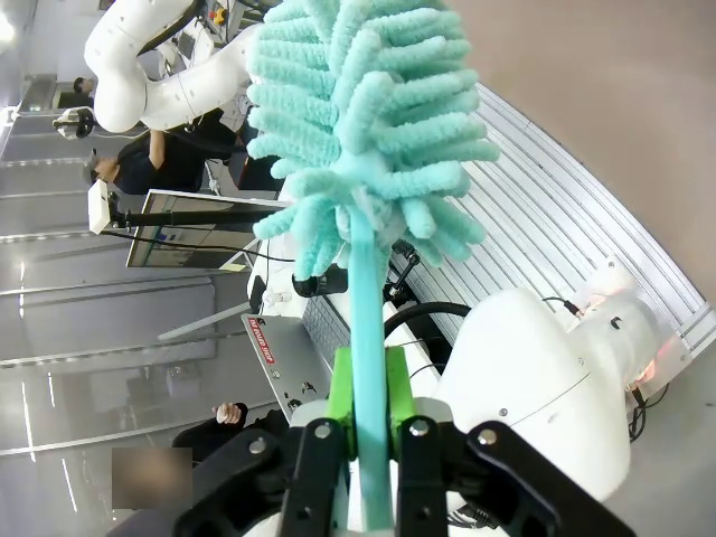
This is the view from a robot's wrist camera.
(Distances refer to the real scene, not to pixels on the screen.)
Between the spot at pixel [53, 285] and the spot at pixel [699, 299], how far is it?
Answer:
about 409.3 cm
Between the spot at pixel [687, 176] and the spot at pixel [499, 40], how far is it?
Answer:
about 38.1 cm
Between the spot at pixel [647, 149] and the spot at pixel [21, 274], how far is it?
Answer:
about 421.6 cm
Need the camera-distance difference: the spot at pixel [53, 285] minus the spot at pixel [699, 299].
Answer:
about 254.5 cm
